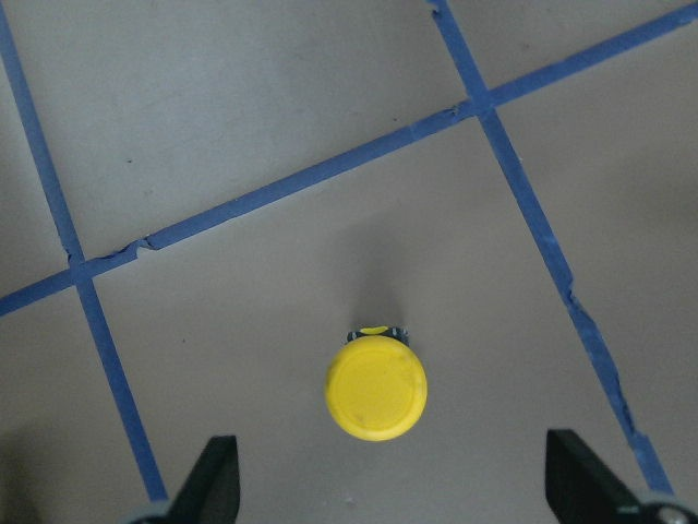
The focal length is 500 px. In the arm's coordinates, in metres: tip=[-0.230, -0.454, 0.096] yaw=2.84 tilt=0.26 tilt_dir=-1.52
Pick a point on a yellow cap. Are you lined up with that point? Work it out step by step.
Yellow cap: at (376, 379)
Going straight down, the gripper lands at: (391, 431)
Gap right in the image ~ -0.005 m
Gap up in the image ~ 0.019 m
Image right, in the arm's axes = (cos(yaw), sin(yaw)) = (cos(2.84), sin(2.84)) = (-0.955, 0.297)
Image up, in the arm's axes = (-sin(yaw), cos(yaw)) = (-0.297, -0.955)
Move = gap right * image right + gap up * image up = -0.005 * (-0.955, 0.297) + 0.019 * (-0.297, -0.955) = (-0.001, -0.020) m
New position = tip + move = (-0.230, -0.454) + (-0.001, -0.020) = (-0.231, -0.474) m
Length of the move = sqrt((-0.001)**2 + (-0.020)**2) = 0.02002 m
Lined up (within 0.02 m)? 0.02002 >= 0.02, so no
